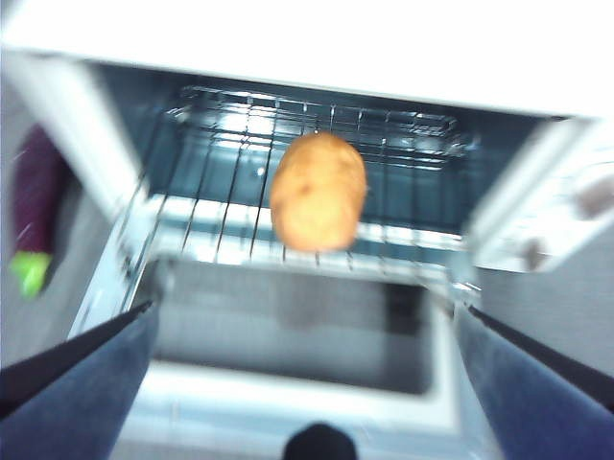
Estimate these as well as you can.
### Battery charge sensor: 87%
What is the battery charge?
The battery charge is 87%.

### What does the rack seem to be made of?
Metal wire

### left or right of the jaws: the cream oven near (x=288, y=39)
Left.

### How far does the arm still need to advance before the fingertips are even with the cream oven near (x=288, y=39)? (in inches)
4.9 inches.

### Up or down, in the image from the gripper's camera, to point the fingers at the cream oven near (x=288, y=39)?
Up.

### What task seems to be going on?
Moving food in a toy oven

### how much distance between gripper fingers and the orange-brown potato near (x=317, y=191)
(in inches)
5.3 inches.

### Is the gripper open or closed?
The gripper is open.

